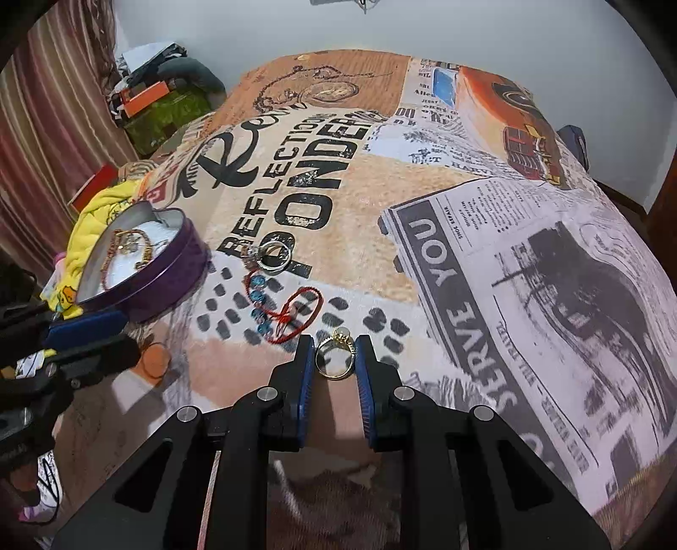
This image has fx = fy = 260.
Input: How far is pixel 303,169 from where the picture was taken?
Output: The camera is 18.8 cm from pixel 303,169.
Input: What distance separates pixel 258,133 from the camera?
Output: Maybe 23.0 cm.
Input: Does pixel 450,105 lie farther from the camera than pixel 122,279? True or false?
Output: True
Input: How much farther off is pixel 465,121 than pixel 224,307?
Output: By about 19.8 cm.
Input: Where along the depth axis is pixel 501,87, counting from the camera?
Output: Pixel 501,87 sits about 38.3 cm away.
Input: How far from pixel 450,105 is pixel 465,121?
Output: I'd say 7.1 cm.
